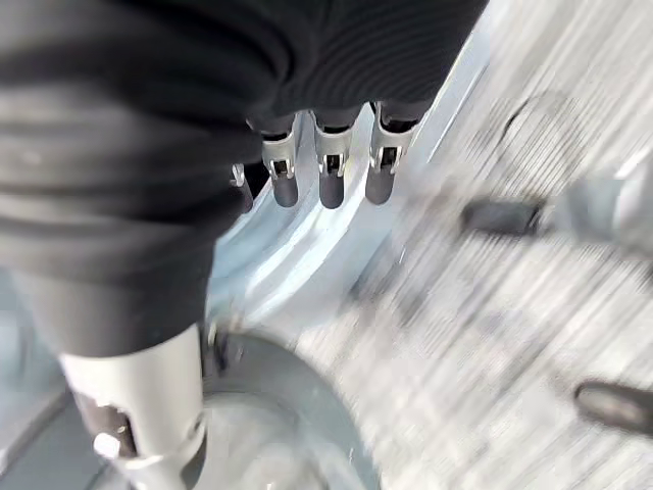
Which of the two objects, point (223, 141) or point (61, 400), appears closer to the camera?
point (223, 141)

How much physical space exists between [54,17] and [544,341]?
23.72 inches

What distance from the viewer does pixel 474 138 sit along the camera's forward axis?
1.692 ft

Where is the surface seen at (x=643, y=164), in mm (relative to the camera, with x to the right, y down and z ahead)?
(423, -120, 404)

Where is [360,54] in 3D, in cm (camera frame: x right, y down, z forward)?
(1.1, -4.5, 7.1)

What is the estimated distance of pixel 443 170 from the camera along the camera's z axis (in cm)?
54.4

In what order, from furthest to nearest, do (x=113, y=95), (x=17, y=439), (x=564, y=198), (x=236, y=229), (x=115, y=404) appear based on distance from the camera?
(x=564, y=198) > (x=236, y=229) > (x=17, y=439) > (x=115, y=404) > (x=113, y=95)

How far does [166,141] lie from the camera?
51 mm

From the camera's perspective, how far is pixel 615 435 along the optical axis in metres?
0.436

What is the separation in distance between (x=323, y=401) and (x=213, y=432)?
0.407 ft

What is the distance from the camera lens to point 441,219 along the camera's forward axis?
552 millimetres

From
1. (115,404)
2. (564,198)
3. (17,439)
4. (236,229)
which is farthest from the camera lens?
(564,198)

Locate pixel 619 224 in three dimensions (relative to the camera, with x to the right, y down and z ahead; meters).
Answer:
(0.406, -0.047, 0.420)

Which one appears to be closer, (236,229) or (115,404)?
(115,404)

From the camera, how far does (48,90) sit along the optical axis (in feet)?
0.139

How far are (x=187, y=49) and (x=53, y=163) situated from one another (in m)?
0.026

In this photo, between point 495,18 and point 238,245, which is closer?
point 238,245

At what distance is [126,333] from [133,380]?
0.012 meters

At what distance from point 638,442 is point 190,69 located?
2.134 ft

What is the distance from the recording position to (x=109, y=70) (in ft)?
0.142

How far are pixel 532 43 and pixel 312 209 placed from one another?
415 millimetres

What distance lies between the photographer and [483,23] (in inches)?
19.64

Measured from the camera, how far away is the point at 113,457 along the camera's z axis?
0.073m
